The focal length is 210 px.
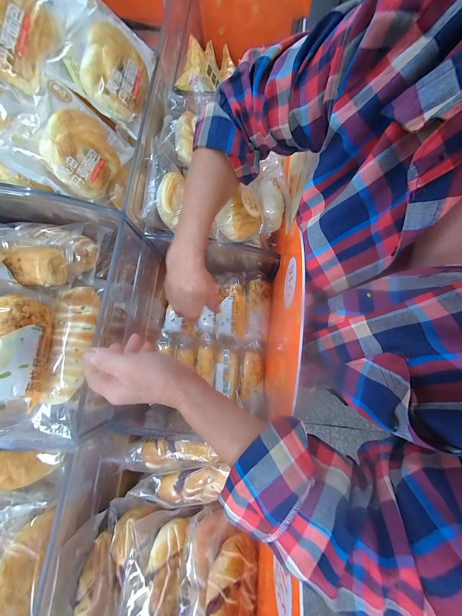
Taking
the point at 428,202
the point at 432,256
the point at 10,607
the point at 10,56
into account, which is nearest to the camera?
the point at 428,202

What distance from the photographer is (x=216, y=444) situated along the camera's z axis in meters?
0.20

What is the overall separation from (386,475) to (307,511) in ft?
0.24

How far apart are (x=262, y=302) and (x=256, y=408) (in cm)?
20.4

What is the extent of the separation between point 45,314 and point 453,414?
1.303ft

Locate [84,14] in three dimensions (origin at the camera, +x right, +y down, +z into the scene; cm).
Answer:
(-18.8, -37.7, 27.5)

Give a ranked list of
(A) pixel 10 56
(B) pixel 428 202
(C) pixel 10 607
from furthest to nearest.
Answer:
1. (A) pixel 10 56
2. (C) pixel 10 607
3. (B) pixel 428 202

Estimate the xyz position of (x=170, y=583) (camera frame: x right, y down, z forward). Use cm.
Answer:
(-8.0, 36.5, 28.5)

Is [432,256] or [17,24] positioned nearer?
[432,256]

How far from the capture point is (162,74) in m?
0.37

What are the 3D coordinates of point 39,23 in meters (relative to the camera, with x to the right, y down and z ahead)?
(-0.231, -0.342, 0.259)

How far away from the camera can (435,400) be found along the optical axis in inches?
6.61

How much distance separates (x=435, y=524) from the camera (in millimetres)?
145

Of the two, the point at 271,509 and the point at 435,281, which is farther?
the point at 271,509

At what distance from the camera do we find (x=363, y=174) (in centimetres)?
17.4

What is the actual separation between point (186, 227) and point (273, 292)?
23.2 centimetres

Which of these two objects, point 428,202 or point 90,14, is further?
point 90,14

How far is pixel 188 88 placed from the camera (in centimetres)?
41.9

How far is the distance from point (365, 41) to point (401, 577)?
355 millimetres

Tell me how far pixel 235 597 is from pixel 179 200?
0.55m

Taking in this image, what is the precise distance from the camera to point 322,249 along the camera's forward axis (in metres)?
0.22

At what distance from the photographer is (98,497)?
308 millimetres

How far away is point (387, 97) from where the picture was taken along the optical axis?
151mm
